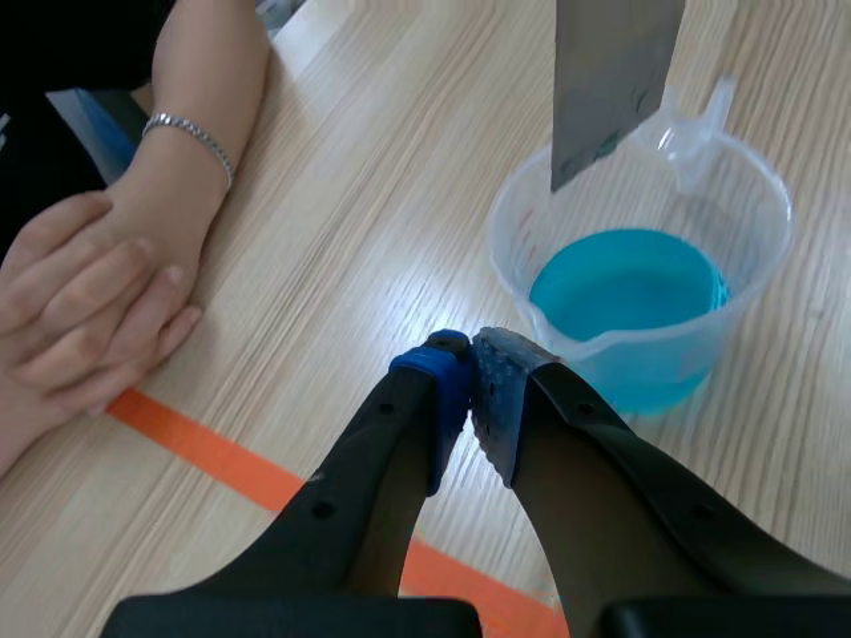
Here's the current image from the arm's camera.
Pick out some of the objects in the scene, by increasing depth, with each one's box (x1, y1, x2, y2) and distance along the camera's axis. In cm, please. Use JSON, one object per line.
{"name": "clear plastic measuring cup", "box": [488, 78, 791, 413], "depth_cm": 19.6}
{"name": "orange tape strip", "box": [109, 391, 569, 638], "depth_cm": 19.9}
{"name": "blue liquid", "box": [529, 229, 730, 413], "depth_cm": 22.6}
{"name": "silver chain bracelet", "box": [142, 113, 234, 191], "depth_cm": 34.8}

